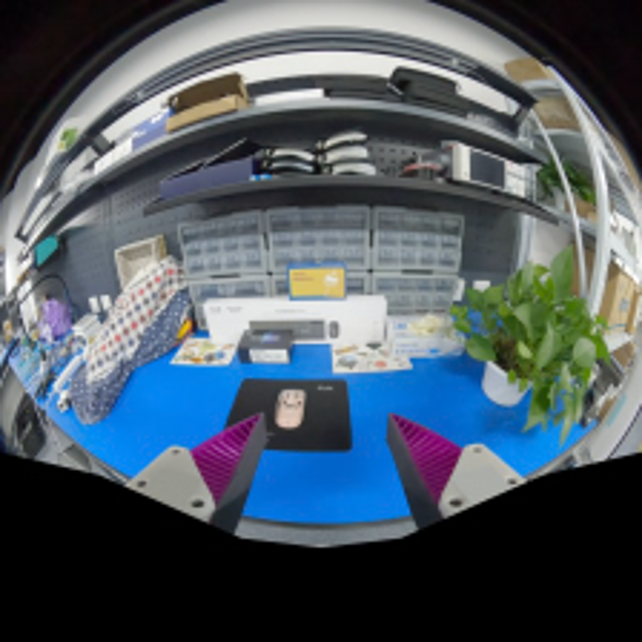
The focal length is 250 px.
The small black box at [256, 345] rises 0.056m from the tabletop.
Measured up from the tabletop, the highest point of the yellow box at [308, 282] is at 0.230m.
